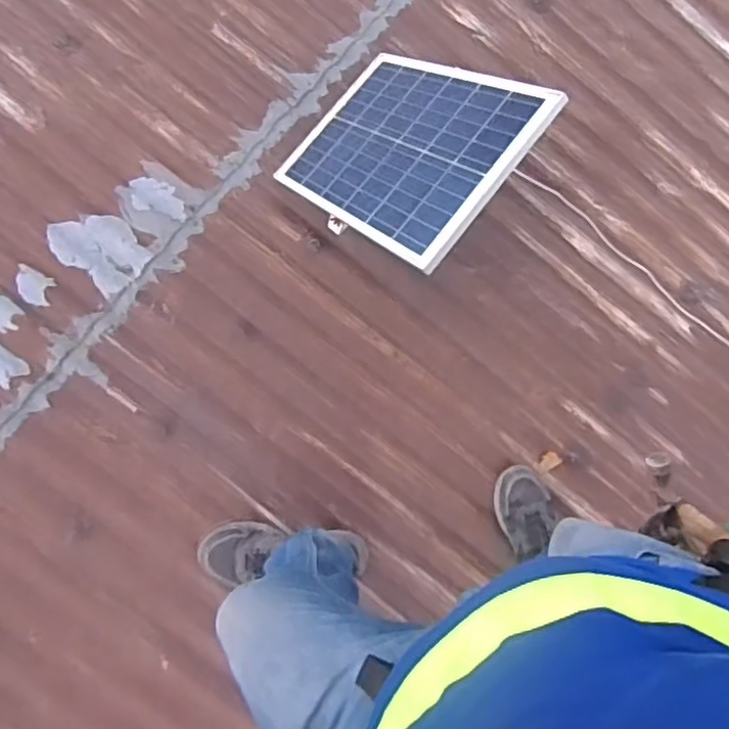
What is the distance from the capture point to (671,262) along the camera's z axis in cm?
139.7

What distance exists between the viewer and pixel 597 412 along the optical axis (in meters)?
1.404

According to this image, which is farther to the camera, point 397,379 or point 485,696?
point 397,379

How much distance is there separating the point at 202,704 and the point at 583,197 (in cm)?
127.8

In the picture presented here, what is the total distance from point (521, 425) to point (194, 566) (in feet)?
2.333

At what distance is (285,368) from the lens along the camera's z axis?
1.380 m

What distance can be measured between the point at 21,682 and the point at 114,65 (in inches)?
47.64

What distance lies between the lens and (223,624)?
2.818ft

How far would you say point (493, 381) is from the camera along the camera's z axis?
4.611 feet

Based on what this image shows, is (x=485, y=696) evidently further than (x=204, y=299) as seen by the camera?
No

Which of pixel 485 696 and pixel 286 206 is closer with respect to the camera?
pixel 485 696

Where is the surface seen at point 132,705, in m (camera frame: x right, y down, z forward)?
(-0.415, 0.615, 1.432)

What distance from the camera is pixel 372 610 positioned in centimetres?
142.1

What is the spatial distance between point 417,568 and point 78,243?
3.155 feet

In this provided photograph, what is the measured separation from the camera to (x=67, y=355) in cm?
136.6

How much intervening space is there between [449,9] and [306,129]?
1.426 ft

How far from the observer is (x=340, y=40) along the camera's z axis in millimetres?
1310

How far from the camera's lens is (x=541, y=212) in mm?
1341

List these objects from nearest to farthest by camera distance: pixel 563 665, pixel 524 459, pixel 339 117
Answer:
1. pixel 563 665
2. pixel 339 117
3. pixel 524 459

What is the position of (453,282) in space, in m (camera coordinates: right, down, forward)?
(0.201, -0.188, 1.363)

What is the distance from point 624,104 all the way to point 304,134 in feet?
2.447

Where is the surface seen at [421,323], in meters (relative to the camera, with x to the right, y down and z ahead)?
(0.133, -0.100, 1.374)

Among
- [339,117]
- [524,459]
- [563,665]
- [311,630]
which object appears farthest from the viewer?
[524,459]
